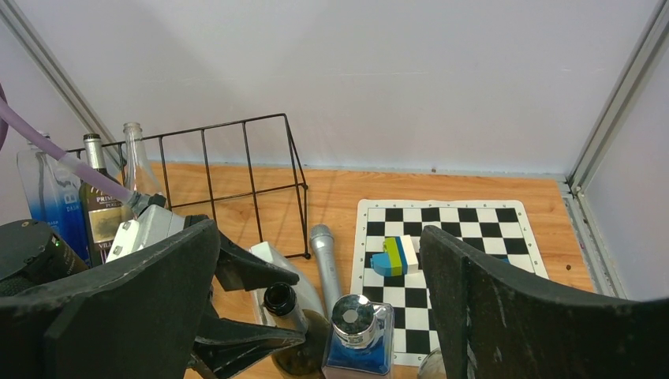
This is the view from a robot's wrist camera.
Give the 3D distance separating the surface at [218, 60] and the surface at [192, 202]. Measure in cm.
33.9 cm

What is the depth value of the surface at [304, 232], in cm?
68.9 cm

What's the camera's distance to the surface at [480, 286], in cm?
8.6 cm

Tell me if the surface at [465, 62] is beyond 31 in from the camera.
no

